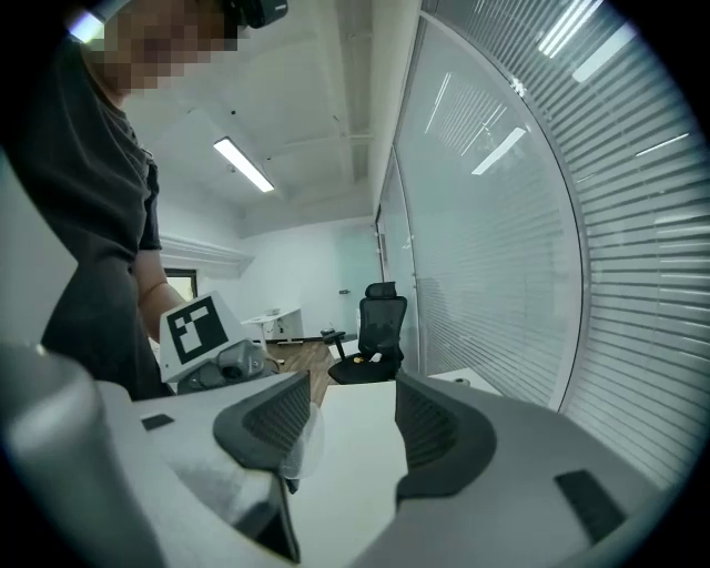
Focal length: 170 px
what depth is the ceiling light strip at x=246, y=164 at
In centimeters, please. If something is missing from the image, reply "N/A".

158 centimeters

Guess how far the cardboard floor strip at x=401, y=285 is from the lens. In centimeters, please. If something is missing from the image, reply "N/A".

N/A

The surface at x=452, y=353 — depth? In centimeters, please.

77 centimeters

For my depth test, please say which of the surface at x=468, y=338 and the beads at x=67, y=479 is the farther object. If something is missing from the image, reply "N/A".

N/A

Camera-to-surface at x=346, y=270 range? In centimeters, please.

328 centimeters

